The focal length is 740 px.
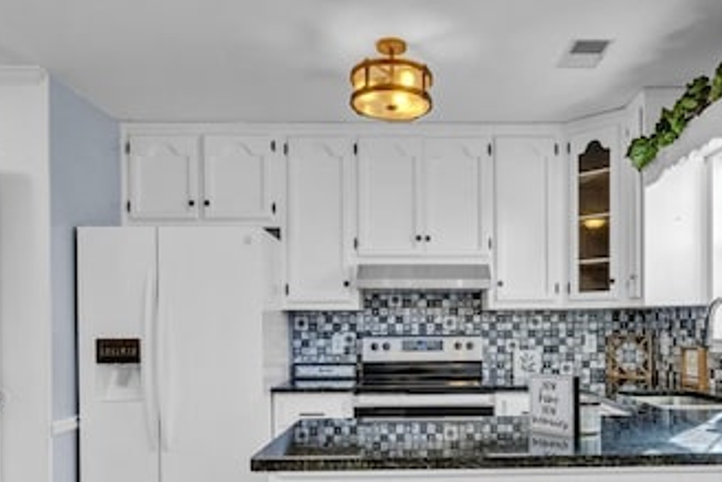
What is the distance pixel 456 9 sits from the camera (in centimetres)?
284

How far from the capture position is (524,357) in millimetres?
4489

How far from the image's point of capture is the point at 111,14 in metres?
2.99

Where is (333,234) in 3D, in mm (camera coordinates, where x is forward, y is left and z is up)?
(4365, 148, 25)

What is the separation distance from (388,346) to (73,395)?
1780 millimetres

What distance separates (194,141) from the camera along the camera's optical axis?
175 inches

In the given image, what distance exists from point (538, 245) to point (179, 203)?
208cm

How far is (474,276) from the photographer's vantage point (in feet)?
14.0

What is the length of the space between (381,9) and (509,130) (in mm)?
1710

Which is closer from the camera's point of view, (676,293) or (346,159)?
(676,293)

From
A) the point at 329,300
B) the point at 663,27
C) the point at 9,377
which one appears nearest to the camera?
the point at 663,27

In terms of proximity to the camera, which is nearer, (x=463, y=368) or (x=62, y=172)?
(x=62, y=172)

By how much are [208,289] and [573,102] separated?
212cm

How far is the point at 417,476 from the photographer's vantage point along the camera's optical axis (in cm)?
166

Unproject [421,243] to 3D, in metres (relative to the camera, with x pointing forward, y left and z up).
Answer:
(4.32, -0.36, -0.02)

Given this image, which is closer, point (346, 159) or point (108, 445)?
point (108, 445)

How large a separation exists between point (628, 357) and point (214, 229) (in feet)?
8.11

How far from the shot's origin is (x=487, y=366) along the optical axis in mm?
4507

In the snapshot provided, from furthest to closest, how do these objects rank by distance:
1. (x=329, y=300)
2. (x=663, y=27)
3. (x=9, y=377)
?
(x=329, y=300), (x=9, y=377), (x=663, y=27)

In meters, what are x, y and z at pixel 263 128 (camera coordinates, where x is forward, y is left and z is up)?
(4.45, 0.55, 0.63)

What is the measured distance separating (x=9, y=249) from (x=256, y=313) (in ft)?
3.75

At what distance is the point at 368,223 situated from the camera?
4.35 meters

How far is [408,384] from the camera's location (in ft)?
14.6
